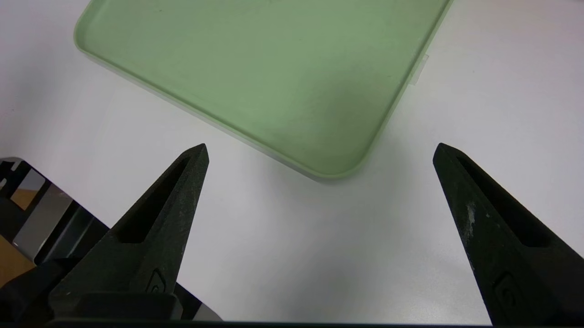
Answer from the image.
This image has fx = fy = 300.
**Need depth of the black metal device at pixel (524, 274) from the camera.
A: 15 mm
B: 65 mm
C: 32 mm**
B

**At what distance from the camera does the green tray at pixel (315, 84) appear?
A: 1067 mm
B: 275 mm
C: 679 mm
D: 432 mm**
B

